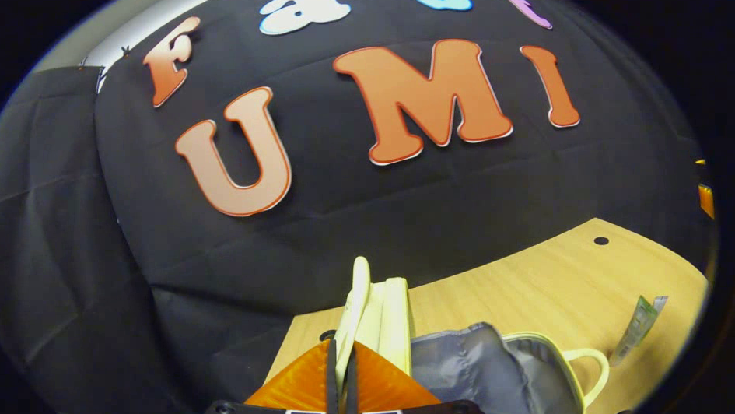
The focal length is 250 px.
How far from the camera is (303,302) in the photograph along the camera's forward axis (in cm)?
55.4

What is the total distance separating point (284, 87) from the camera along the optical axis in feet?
1.435

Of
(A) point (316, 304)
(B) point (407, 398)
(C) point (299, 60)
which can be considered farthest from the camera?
(A) point (316, 304)

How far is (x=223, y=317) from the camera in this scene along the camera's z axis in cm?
47.4

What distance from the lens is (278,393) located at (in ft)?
0.221

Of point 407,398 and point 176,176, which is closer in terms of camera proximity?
point 407,398

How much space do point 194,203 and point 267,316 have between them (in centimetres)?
37.2

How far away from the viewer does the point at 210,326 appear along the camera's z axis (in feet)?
1.433

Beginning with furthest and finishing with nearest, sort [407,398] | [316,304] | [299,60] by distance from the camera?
[316,304]
[299,60]
[407,398]

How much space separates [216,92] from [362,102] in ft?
1.071

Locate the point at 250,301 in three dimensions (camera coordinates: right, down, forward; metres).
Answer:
(-0.287, 0.261, 0.514)

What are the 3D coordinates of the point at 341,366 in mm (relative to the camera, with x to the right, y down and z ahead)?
(-10, 86, 94)

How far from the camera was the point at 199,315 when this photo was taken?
0.434 m

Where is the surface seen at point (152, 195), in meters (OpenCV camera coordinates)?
(-0.519, -0.051, 0.434)

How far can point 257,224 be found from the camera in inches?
20.56

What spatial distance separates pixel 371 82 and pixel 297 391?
52.2 cm

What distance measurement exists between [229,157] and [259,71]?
0.227 m

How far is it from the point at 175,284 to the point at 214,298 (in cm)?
10.7

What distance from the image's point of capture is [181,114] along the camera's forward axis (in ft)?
1.400

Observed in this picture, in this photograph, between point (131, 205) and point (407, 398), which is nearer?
point (407, 398)

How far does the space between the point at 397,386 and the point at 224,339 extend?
1.894 ft

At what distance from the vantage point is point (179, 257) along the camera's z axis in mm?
444
